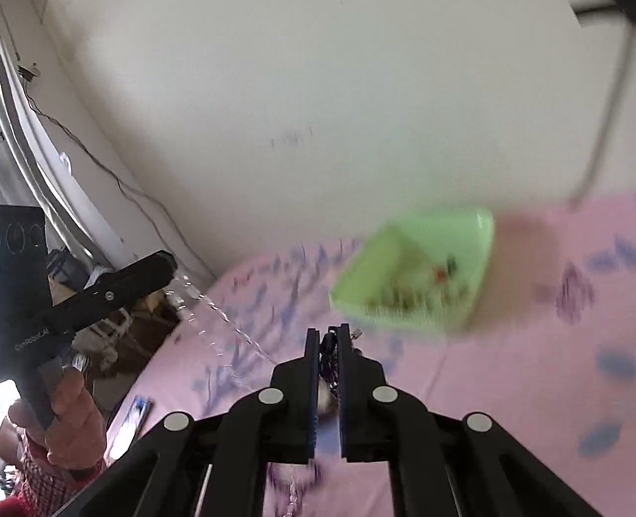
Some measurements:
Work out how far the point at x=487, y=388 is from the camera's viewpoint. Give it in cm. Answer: 21.5 centimetres
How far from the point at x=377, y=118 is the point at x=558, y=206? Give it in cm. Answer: 26.0 centimetres
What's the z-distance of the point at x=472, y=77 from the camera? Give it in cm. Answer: 25.2 centimetres
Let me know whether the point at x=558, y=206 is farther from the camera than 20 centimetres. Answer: yes
